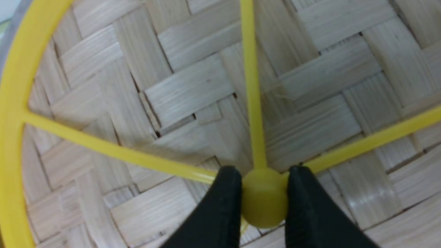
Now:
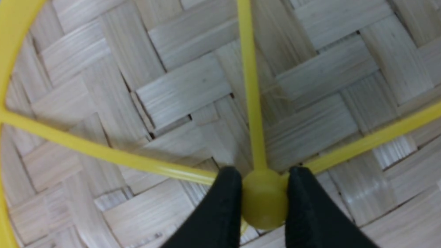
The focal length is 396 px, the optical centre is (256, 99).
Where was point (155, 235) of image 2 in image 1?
[159, 234]
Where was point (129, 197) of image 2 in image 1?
[135, 194]
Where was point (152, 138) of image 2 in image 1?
[158, 136]
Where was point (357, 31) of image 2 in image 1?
[360, 33]
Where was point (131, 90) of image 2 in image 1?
[140, 91]
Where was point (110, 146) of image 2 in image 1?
[119, 144]
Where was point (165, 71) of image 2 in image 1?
[172, 72]
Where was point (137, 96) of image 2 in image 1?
[145, 96]
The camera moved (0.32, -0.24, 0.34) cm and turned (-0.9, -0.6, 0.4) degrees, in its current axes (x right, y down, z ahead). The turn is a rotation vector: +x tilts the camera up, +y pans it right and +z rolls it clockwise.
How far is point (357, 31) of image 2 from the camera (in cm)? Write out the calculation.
Match in image 1: (360, 33)
Lens distortion: small
With the camera's turn undone = (360, 33) rotated by (0.9, 0.6, -0.4) degrees = (364, 26)
Shift in x = 364 - 357 = 7 px, too small to triangulate
Estimated depth ~ 12.7 cm
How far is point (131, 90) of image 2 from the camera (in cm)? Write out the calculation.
Match in image 1: (140, 91)
Lens distortion: small
With the camera's turn undone = (140, 91) rotated by (0.9, 0.6, -0.4) degrees = (144, 86)
Shift in x = 144 - 131 = 13 px
Pixels from centre = 144 - 256 = -112 px
Depth = (focal length * move right - pixels from centre * move ahead) / shift = (396 * 0.32 - (-112) * 0.34) / 13 = (126.72 - (-38.08)) / 13 = 164.8 / 13 = 12.7 cm
